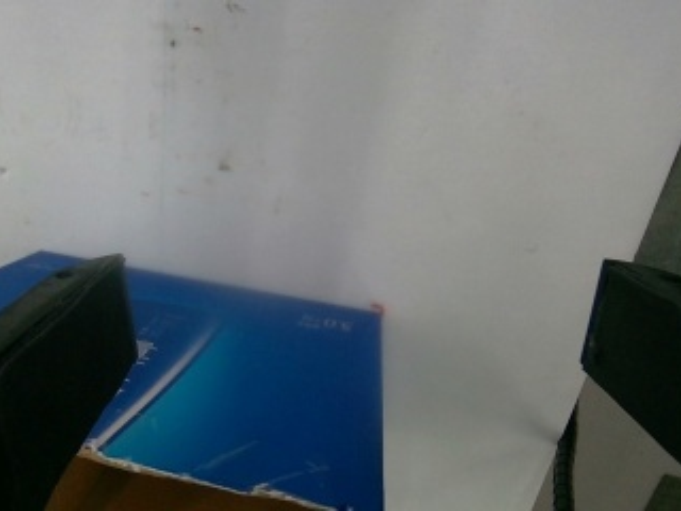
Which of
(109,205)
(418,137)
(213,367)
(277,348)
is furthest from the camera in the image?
(109,205)

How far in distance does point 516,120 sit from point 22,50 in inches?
11.79

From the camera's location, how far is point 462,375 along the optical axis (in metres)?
0.328

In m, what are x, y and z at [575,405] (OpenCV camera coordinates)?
(0.170, 0.109, 0.345)

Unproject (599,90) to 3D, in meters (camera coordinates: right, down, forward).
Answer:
(0.142, -0.091, 0.263)

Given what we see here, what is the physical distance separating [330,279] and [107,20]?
208 mm

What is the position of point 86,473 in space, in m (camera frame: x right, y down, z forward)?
(-0.139, 0.120, 0.243)

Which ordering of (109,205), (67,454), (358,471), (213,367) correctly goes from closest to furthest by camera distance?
(67,454), (358,471), (213,367), (109,205)

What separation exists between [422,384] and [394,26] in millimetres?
232

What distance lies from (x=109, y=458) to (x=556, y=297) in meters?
0.268

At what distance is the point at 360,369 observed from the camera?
9.64 inches

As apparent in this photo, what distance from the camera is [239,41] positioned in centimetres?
26.3

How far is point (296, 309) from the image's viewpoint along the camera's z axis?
0.970ft

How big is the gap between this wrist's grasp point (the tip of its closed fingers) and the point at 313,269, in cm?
19.5

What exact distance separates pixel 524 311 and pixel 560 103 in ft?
0.426

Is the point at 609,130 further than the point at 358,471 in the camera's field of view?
Yes

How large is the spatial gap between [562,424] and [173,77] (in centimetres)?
35.0

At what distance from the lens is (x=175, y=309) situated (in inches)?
10.60

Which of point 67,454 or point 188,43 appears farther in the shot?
point 188,43

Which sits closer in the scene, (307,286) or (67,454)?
(67,454)

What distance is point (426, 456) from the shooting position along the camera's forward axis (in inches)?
13.91

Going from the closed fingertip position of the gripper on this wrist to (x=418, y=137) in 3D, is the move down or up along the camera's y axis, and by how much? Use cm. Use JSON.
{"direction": "up", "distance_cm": 7.7}

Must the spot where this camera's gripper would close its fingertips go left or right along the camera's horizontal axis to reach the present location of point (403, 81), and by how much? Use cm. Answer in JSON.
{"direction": "right", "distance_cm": 3.3}

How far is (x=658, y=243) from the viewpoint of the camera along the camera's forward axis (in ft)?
1.256

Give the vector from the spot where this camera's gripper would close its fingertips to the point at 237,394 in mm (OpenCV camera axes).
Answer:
(-50, 56, 94)

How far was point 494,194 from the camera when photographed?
0.285 metres

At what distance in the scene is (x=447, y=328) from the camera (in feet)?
1.039
